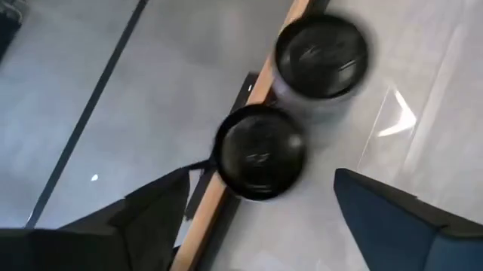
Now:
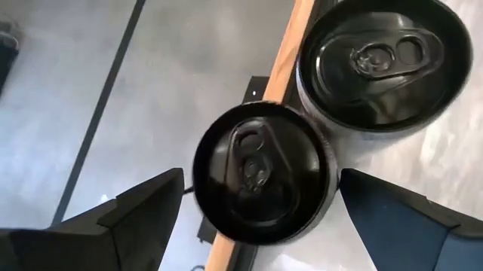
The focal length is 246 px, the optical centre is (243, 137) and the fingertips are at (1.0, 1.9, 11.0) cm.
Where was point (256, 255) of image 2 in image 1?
[226, 235]
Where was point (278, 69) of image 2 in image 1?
[267, 68]
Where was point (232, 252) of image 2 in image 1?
[208, 227]
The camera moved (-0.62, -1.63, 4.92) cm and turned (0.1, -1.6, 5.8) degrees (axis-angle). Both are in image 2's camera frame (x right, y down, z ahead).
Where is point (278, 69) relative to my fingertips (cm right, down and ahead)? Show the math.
In image 1: (267, 68)
Lens distortion: small
Corrected for the turn = (267, 68) rotated by (-0.1, 1.6, -5.8) degrees = (267, 66)
Parallax in x = 267 - 278 = -11 px
Pixels from centre = 267 - 243 = 24 px
Depth = (focal length * move right - pixels from centre * move ahead) / parallax = (246 * (-0.62) - 24 * 4.92) / (-11) = (-152.52 - 118.08) / (-11) = -270.6 / (-11) = 24.6 cm
Right of the camera = (x - centre x) * depth / focal length = (278 - 243) * 24.6 / 246 = 3.5 cm
Down from the camera = (y - centre y) * depth / focal length = (69 - 137) * 24.6 / 246 = -6.8 cm
From the fingertips = (right, down, depth) - fingertips = (3.5, -6.8, 24.6) - (1.0, 1.9, 11.0) = (2.5, -8.7, 13.6) cm
Between the fingers? no
